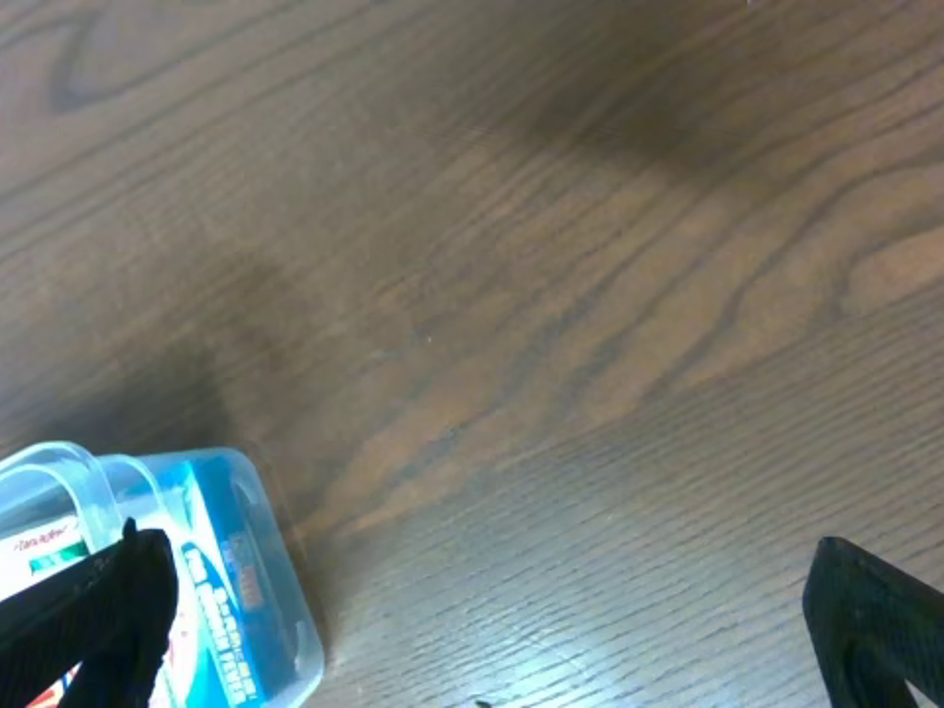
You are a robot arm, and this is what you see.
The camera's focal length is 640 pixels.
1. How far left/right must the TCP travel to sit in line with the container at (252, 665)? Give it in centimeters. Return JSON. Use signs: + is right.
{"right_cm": -9}
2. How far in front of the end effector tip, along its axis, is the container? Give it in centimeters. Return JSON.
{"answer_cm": 10}
